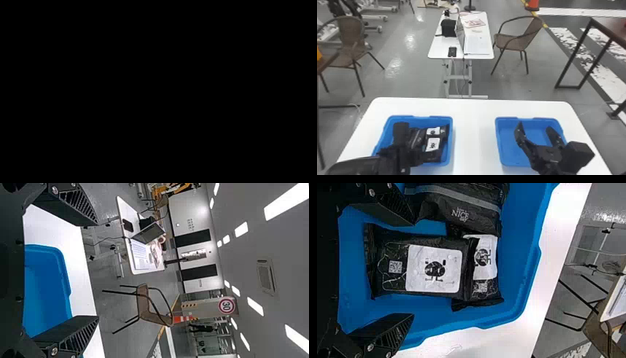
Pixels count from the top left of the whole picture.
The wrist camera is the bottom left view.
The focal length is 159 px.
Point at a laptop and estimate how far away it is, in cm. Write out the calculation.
Pixel: (149, 234)
Opposite edges: (138, 241), (160, 226)
Span in the image = √((160 - 138)² + (241 - 226)²) = 27 px
Physical span ≈ 22.0 cm
Distance from the camera = focal length · physical span / span in the image = 159 · 22.0 / 27 = 129.6 cm
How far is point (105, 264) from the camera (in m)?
2.119
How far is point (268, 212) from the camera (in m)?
3.035
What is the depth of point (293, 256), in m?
2.637
